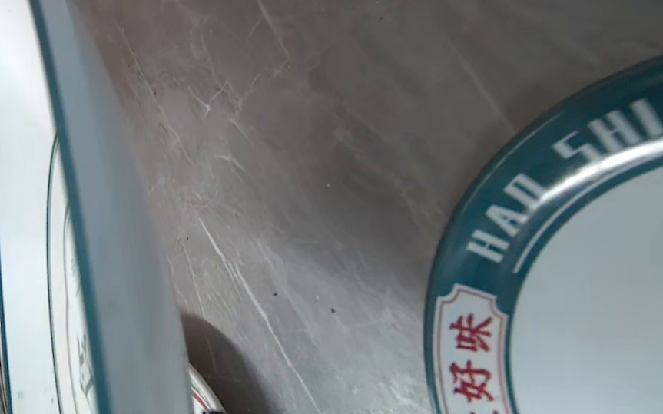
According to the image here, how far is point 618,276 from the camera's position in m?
0.190

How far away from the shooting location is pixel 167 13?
1.093 ft

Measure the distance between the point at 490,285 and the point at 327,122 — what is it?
0.097m

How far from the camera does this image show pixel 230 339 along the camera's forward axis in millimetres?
310

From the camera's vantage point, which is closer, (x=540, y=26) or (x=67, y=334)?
(x=67, y=334)

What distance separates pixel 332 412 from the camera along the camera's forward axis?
0.268m

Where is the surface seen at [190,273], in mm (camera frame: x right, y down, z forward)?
(-92, 40, 331)

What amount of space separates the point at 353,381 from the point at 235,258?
0.295 ft

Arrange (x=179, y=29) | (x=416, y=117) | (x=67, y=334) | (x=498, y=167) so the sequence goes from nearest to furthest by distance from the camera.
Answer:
(x=67, y=334), (x=498, y=167), (x=416, y=117), (x=179, y=29)

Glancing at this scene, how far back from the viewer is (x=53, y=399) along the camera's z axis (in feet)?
0.579

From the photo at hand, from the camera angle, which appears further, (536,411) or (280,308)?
(280,308)

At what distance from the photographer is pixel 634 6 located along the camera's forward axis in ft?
0.605

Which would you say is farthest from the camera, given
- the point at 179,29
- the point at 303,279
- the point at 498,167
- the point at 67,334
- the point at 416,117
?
the point at 179,29

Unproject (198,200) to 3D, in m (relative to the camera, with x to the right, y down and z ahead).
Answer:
(-0.085, -0.003, 0.321)

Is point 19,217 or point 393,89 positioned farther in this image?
point 393,89

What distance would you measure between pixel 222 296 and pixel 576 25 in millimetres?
214

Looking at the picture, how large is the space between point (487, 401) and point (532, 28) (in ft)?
0.400

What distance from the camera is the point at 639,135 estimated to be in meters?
0.177

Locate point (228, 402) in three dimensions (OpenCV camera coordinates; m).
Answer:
(-0.063, 0.107, 0.315)

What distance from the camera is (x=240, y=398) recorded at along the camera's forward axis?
1.008 feet

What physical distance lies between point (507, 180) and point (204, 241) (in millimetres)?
187

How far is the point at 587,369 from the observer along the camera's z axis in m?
0.198
